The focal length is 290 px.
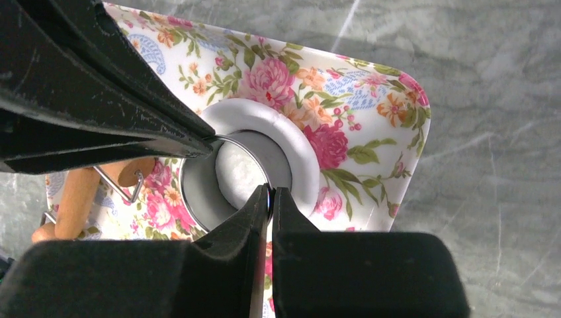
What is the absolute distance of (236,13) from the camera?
16.6 cm

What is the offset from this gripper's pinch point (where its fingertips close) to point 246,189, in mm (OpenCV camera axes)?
(-17, 0, 20)

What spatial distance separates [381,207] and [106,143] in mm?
131

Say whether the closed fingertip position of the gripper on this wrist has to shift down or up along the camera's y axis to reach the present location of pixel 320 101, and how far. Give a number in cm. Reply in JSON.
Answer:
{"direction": "up", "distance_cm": 4.8}

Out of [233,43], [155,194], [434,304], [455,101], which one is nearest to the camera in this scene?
[434,304]

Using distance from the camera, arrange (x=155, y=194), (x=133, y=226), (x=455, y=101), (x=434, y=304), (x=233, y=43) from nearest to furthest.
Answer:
(x=434, y=304) → (x=455, y=101) → (x=233, y=43) → (x=155, y=194) → (x=133, y=226)

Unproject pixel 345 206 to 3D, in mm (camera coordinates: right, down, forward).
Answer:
(33, 27, 160)

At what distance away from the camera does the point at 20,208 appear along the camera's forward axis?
348mm

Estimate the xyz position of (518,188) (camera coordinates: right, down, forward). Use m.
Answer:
(0.105, 0.014, 0.128)

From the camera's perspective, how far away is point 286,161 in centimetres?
15.3

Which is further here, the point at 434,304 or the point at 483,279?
the point at 483,279

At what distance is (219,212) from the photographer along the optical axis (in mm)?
172

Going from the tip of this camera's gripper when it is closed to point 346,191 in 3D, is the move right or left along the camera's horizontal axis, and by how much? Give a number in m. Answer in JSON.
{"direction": "right", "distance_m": 0.039}

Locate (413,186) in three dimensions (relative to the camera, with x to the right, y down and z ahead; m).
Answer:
(0.066, 0.015, 0.147)

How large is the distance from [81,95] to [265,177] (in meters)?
0.08

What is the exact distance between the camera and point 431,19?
12.7cm

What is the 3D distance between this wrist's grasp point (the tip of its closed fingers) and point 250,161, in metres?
0.03

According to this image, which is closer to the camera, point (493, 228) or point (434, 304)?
point (434, 304)

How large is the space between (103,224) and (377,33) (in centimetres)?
28.4

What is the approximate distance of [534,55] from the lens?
0.12 meters

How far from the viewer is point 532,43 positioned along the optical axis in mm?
114

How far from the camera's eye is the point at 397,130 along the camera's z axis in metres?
0.14

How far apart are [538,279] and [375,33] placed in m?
0.14

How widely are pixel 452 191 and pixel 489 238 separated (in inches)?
1.10

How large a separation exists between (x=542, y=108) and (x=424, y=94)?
0.05 m

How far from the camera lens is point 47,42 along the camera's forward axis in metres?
0.07

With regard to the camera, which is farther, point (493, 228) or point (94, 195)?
point (94, 195)
